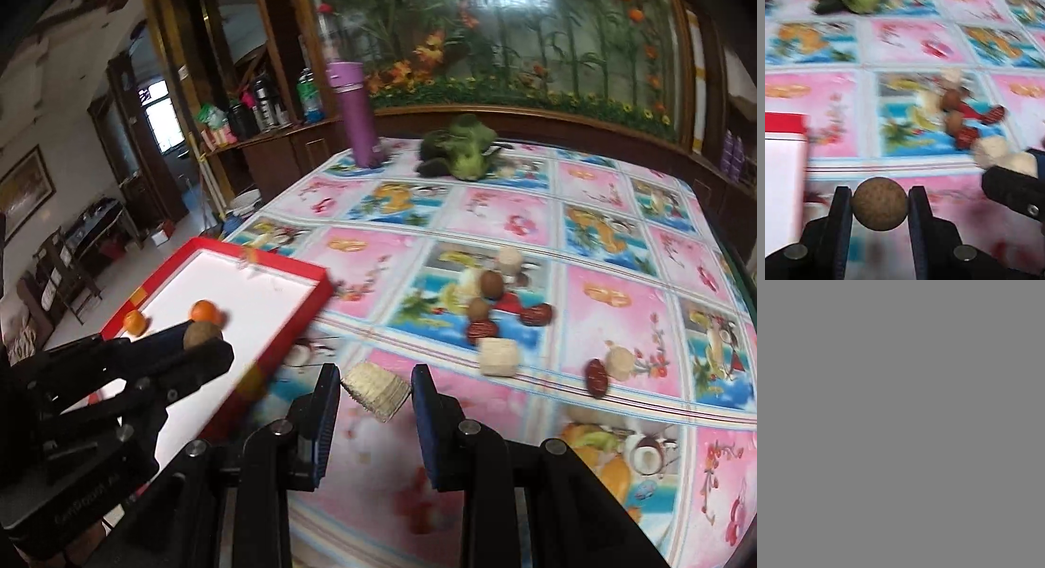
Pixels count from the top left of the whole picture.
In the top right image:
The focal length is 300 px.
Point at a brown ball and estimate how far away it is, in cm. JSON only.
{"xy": [880, 203], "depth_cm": 10.7}
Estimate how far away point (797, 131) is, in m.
0.242
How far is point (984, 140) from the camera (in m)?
0.236
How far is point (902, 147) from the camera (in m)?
0.257
